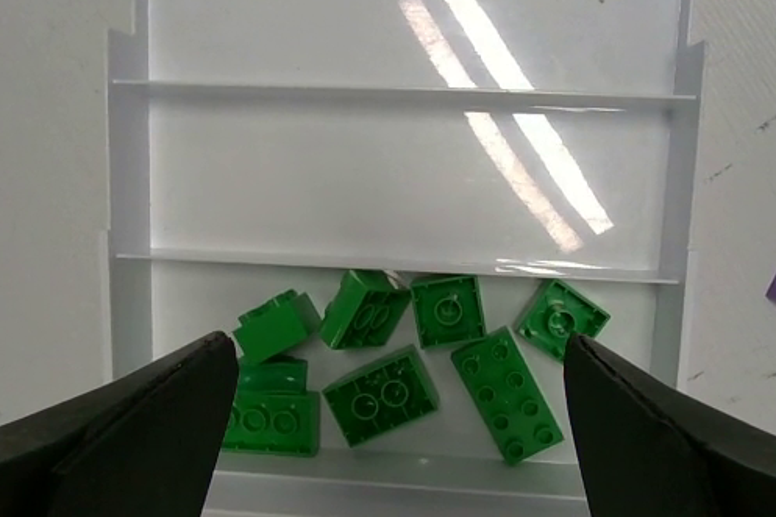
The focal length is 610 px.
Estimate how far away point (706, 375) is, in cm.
31.0
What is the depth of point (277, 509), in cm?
29.1
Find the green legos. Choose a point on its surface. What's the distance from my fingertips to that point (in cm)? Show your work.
Where the fingertips would meet: pixel (399, 347), depth ≈ 14.9 cm
Green legos: pixel (380, 395), depth ≈ 29.9 cm
Ahead = object depth − fingertip depth = 29.9 − 14.9 = 15.0 cm
Right of the fingertips ≈ -1.6 cm
Down from the fingertips ≈ 4.0 cm
Distance = √(ahead² + right² + down²) = √(15.0² + (-1.6)² + 4.0²) = 15.6 cm
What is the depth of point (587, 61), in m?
0.29
